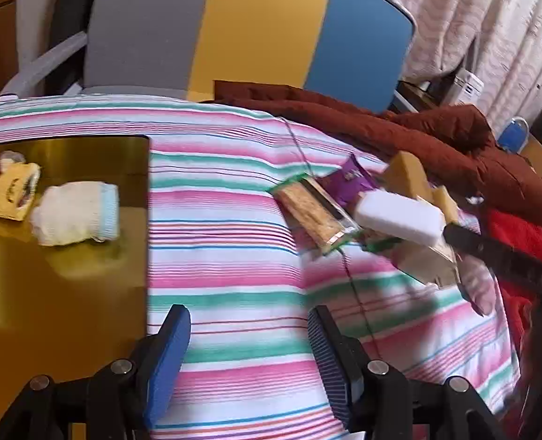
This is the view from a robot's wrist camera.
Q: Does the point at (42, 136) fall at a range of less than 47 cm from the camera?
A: Yes
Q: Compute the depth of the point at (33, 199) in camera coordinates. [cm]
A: 22.1
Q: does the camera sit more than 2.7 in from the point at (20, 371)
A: Yes
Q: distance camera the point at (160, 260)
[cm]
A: 23.0
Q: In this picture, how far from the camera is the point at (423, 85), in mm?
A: 1214
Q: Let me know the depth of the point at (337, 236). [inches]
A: 11.2
